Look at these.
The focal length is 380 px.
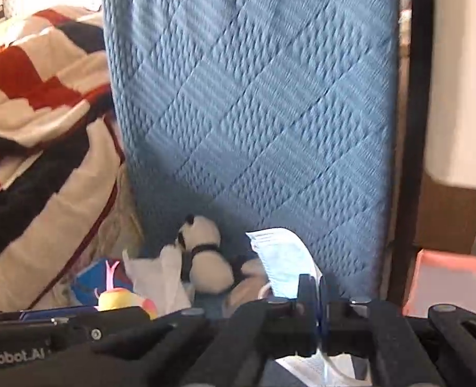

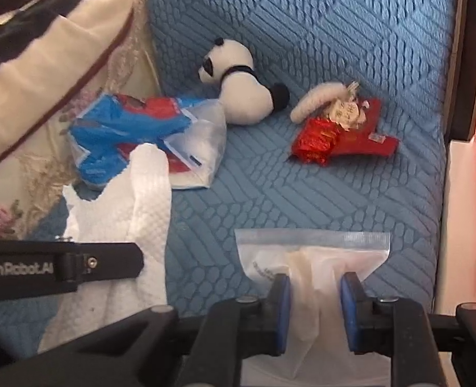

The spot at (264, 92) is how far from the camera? ~407 millimeters.
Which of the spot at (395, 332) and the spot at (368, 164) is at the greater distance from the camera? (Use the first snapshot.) The spot at (368, 164).
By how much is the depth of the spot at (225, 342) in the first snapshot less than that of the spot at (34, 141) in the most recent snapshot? 280 millimeters.
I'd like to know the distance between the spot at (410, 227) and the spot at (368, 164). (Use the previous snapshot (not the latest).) ~81 millimeters.
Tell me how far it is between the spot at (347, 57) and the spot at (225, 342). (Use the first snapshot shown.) ~305 millimeters.
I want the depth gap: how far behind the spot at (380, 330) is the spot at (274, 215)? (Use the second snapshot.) ~234 millimeters.
